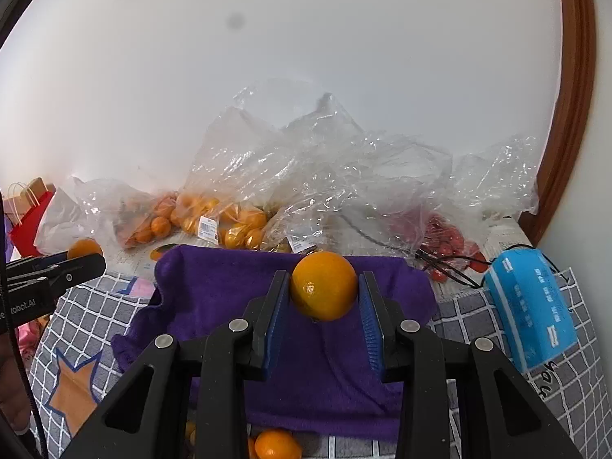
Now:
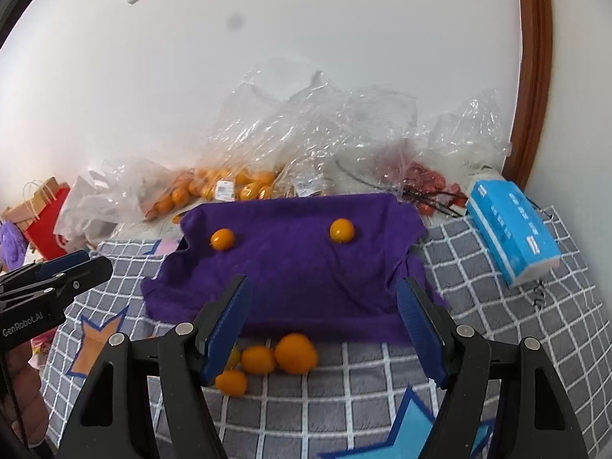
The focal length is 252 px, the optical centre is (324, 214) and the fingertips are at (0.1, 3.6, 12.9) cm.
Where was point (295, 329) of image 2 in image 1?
[278, 425]
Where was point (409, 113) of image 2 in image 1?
[436, 168]
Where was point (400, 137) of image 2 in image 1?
[421, 193]
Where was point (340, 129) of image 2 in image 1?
[348, 179]
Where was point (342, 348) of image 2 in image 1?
[329, 441]
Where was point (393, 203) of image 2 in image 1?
[403, 270]
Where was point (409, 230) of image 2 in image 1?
[419, 309]
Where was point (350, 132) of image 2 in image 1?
[359, 182]
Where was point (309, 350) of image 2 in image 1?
[292, 448]
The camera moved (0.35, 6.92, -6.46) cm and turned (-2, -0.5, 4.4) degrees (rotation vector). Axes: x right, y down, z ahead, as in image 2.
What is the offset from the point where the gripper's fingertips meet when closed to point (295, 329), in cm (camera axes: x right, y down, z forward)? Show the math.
In image 1: (278, 425)
Lens distortion: too large to triangulate
Depth ≈ 23.5 cm
Right of the camera ≈ -2.9 cm
Down from the camera ≈ 11.7 cm
Offset = (right, down, depth) − fingertips = (-2.9, 11.7, 23.5) − (0.1, 3.6, 12.9) = (-3.0, 8.1, 10.6) cm
Would closing now pinch that exact spot? no
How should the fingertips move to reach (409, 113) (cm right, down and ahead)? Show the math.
In image 1: (436, 168)
Lens distortion: too large to triangulate
Depth ≈ 28.6 cm
Right of the camera ≈ 10.7 cm
Down from the camera ≈ -12.7 cm
Offset = (right, down, depth) − fingertips = (10.7, -12.7, 28.6) − (0.1, 3.6, 12.9) = (10.6, -16.3, 15.7) cm
Would closing now pinch that exact spot? no
